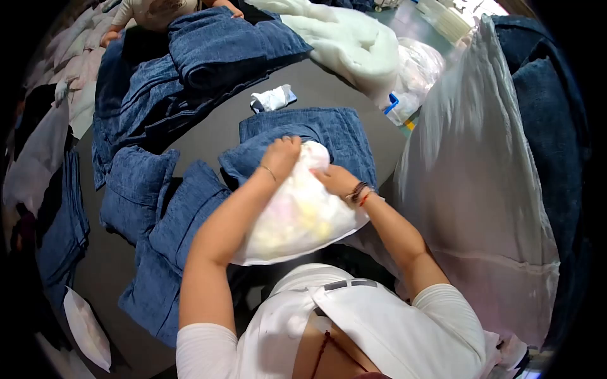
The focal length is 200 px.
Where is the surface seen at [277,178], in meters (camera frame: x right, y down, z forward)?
(-0.047, -0.039, 0.393)

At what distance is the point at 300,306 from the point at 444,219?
0.33 m

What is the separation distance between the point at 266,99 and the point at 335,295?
24.97 inches

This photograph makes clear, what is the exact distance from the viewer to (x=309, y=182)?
1.377 feet

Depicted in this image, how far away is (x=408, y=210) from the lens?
0.51 metres

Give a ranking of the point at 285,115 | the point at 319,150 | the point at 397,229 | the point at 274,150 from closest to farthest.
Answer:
the point at 397,229 → the point at 274,150 → the point at 319,150 → the point at 285,115

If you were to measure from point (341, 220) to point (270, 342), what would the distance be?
0.29 meters

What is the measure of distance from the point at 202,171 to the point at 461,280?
0.68 meters

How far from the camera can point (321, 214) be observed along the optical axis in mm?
389

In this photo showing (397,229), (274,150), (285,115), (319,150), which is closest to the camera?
(397,229)

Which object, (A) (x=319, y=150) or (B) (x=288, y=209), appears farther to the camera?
(A) (x=319, y=150)

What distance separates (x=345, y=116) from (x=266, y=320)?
67.8 cm

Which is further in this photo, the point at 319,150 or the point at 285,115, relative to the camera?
the point at 285,115

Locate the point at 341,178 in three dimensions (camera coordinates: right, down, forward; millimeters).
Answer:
(90, -43, 421)

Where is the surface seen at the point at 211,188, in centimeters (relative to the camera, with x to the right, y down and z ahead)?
(-22.4, -2.4, 45.0)

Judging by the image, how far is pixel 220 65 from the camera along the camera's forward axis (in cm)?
50.4

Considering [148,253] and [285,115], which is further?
[285,115]

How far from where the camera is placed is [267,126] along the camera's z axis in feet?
1.95

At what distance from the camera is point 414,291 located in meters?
0.26

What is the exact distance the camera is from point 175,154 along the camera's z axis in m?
0.45

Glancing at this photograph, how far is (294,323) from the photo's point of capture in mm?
211

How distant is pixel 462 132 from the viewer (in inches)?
9.05

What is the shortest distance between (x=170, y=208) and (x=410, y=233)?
1.835ft
